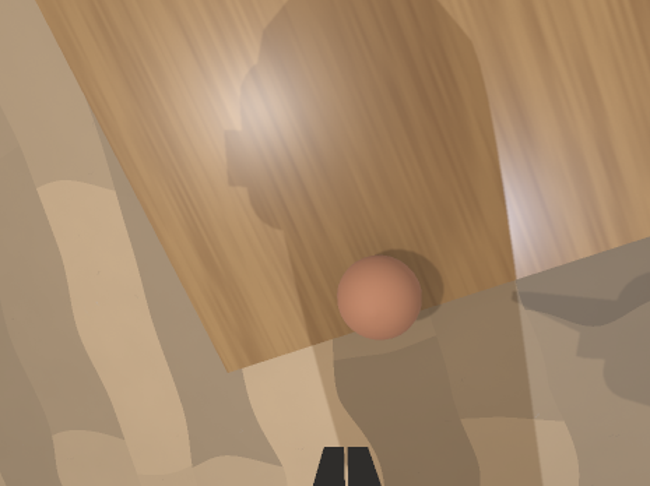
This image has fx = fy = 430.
- Tell me the end-effector-frame translation to point column 386, row 147. Roughly is fine. Tell me briefly.
- Approximately 2cm right, 5cm up and 13cm forward.
- How much should the end effector move right or left, up or down, and forward or back to get to point column 396, row 39? Roughly is fine. Tell me briefly.
- Travel 2cm right, 10cm up and 14cm forward.
- Hey, is point column 2, row 326 within 39cm of your fingertips right now? True or false?
- True.
- Under 4.2cm from my fingertips to the ball? True or false?
- False.
